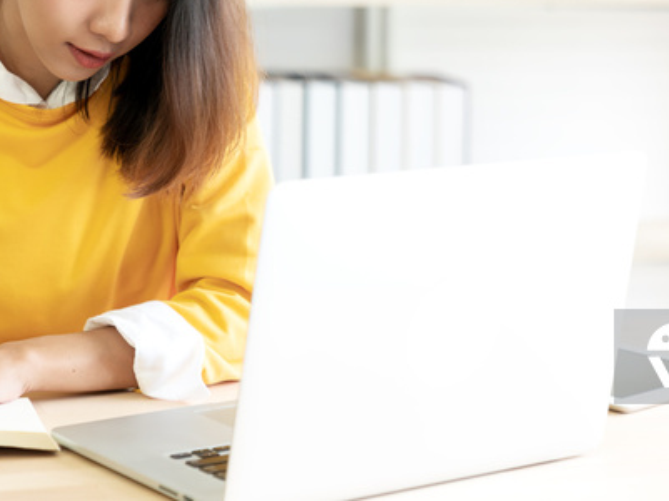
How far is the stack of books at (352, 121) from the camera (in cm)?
252.1
